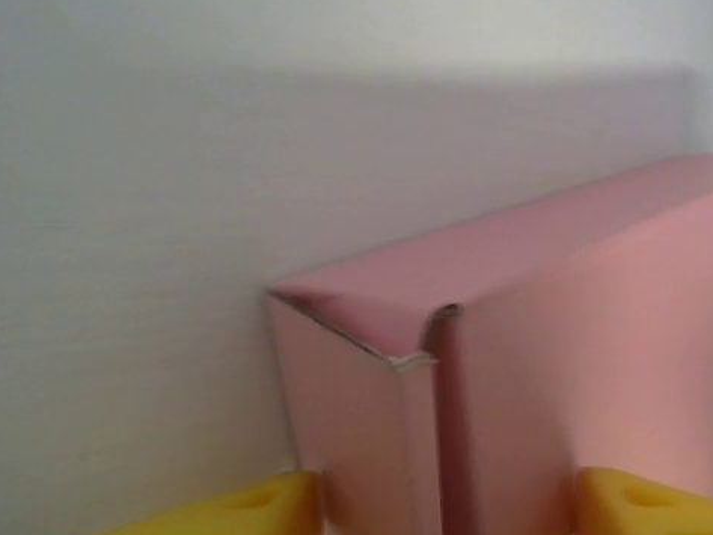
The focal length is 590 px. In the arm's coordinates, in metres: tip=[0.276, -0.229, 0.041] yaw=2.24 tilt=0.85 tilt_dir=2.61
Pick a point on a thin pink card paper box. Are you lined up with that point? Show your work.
Thin pink card paper box: pixel (615, 323)
Where the gripper would land if lowered straight down: (437, 501)
Error right in the image ≈ 0.022 m
Error up in the image ≈ 0.027 m
Image right, in the arm's axes = (cos(yaw), sin(yaw)) = (cos(2.24), sin(2.24)) = (-0.620, 0.784)
Image up, in the arm's axes = (-sin(yaw), cos(yaw)) = (-0.784, -0.620)
Move = error right × image right + error up × image up = 0.022 × (-0.620, 0.784) + 0.027 × (-0.784, -0.620) = (-0.035, 0.001) m
Goal = tip + move = (0.276, -0.229) + (-0.035, 0.001) = (0.241, -0.228) m
Length of the move = √((-0.035)² + 0.001²) = 0.035 m
Lined up (within 0.02 m)? 0.035 ≥ 0.02, so no
